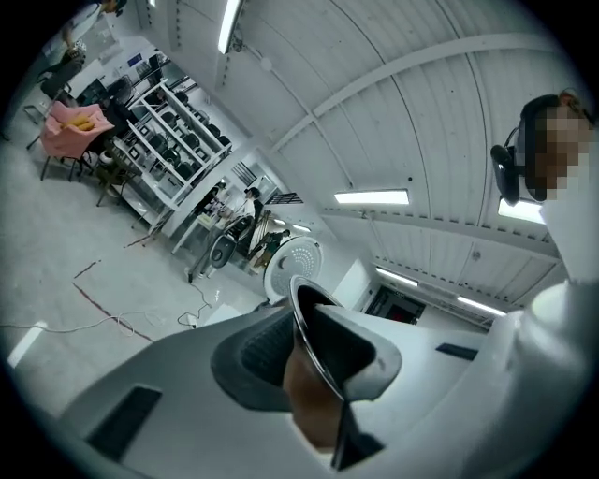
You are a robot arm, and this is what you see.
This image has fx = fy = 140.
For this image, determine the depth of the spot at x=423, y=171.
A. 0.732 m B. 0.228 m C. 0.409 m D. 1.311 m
D. 1.311 m
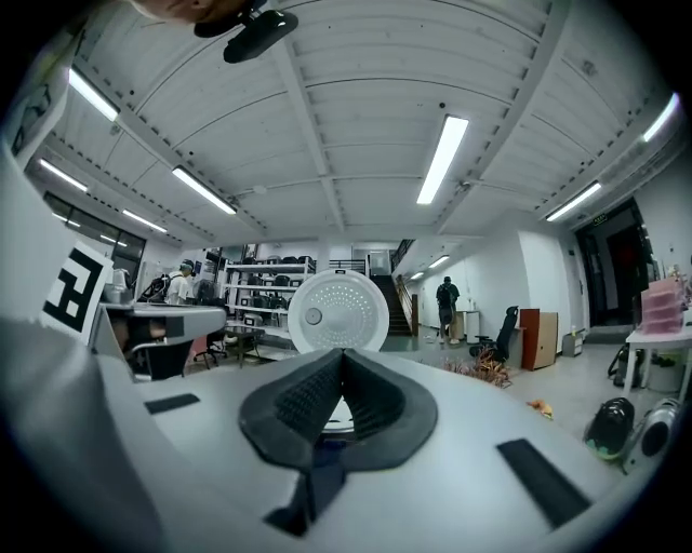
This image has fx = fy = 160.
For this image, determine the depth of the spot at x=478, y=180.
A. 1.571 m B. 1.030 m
A. 1.571 m
